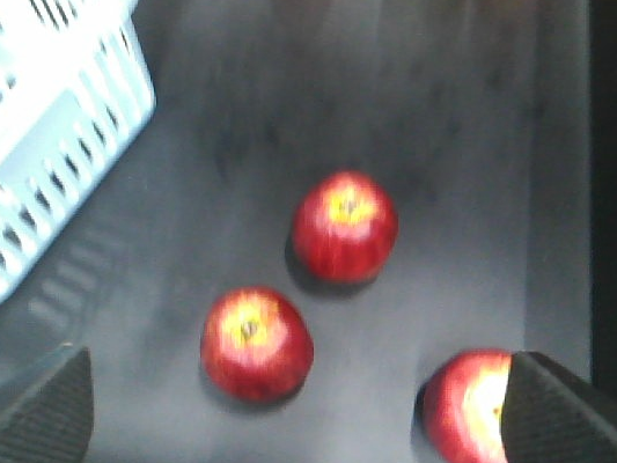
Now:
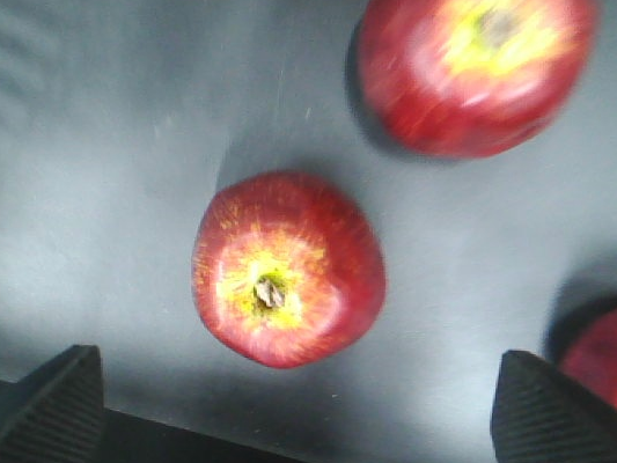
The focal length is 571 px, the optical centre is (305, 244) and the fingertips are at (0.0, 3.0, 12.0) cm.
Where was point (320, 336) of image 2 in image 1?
[276, 352]
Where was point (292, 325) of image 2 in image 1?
[261, 343]
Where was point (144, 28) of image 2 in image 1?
[172, 236]
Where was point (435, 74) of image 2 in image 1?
[325, 223]
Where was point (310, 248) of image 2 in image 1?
[271, 307]
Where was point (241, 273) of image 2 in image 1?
[235, 317]
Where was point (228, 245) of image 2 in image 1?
[229, 304]
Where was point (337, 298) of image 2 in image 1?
[285, 329]
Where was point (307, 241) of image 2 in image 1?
[269, 303]
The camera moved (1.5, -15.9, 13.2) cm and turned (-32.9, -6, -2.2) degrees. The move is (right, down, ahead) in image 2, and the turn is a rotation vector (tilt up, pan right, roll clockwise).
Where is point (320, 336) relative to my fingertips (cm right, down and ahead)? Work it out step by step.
Same point in image 1: (276, 352)
Lens distortion: small
Corrected for the turn = (276, 352) rotated by (32.9, 6, 2.2) degrees = (340, 11)
Parallax in y = 11 - 336 = -325 px
Pixels from centre = 11 - 244 = -233 px
Depth = (focal length * move down - pixels from centre * move ahead) / parallax = (571 * (-15.9) - (-233) * 13.2) / (-325) = (-9078.9 - (-3075.6)) / (-325) = -6003.3 / (-325) = 18.5 cm
Right of the camera = (x - centre x) * depth / focal length = (320 - 305) * 18.5 / 571 = 0.5 cm
Down from the camera = (y - centre y) * depth / focal length = (336 - 244) * 18.5 / 571 = 3.0 cm
Offset = (right, down, depth) - fingertips = (0.5, 3.0, 18.5) - (0.0, 3.0, 12.0) = (0.5, 0.0, 6.5) cm
Would the fingertips close on that exact spot? no
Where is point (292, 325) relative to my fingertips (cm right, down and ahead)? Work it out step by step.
Same point in image 1: (261, 343)
Lens distortion: small
Corrected for the turn = (261, 343) rotated by (32.9, 6, 2.2) degrees = (324, 0)
Parallax in y = 0 - 325 = -325 px
Pixels from centre = 0 - 244 = -244 px
Depth = (focal length * move down - pixels from centre * move ahead) / parallax = (571 * (-15.9) - (-244) * 13.2) / (-325) = (-9078.9 - (-3220.8)) / (-325) = -5858.1 / (-325) = 18.0 cm
Right of the camera = (x - centre x) * depth / focal length = (292 - 305) * 18.0 / 571 = -0.4 cm
Down from the camera = (y - centre y) * depth / focal length = (325 - 244) * 18.0 / 571 = 2.6 cm
Offset = (right, down, depth) - fingertips = (-0.4, 2.6, 18.0) - (0.0, 3.0, 12.0) = (-0.4, -0.4, 6.0) cm
Would the fingertips close on that exact spot? no
